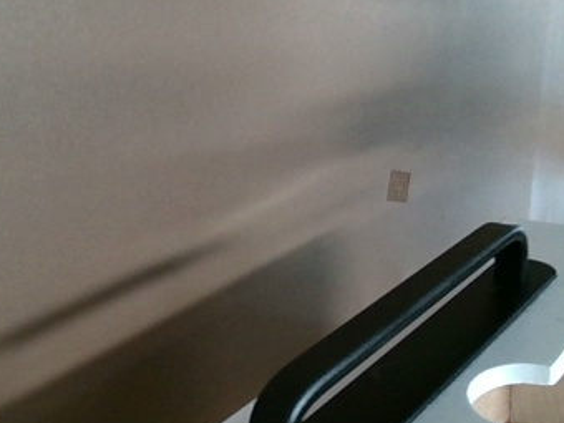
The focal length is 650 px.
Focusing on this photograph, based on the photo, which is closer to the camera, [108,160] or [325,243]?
[108,160]

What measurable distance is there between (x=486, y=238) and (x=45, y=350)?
0.202m

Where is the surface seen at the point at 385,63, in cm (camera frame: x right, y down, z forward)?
(7.1, -10.0, 45.7)

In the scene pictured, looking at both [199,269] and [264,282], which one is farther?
[264,282]

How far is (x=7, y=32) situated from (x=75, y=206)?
0.248ft

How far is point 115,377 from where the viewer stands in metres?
0.314

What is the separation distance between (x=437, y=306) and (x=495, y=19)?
376mm

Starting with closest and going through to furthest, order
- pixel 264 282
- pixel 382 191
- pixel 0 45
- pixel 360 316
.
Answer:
pixel 360 316, pixel 0 45, pixel 264 282, pixel 382 191

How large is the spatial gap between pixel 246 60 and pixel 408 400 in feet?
0.684

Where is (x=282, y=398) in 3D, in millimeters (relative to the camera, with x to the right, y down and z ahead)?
(0, 55, 183)

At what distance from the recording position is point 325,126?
41.6cm

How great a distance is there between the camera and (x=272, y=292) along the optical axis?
1.314ft

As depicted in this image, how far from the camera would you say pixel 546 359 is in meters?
0.243

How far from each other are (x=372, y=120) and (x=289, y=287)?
0.434ft

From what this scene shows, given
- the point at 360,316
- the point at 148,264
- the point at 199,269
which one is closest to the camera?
the point at 360,316

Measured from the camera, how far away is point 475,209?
24.00 inches

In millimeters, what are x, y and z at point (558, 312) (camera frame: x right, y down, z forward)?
(118, 44, 276)

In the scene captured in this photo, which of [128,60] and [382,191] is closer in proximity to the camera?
[128,60]

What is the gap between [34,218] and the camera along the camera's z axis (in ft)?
0.889

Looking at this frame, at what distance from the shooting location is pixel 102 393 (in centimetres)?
30.9

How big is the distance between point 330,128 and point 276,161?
5.6cm

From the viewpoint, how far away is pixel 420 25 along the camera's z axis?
0.485m

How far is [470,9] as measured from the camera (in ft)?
1.767
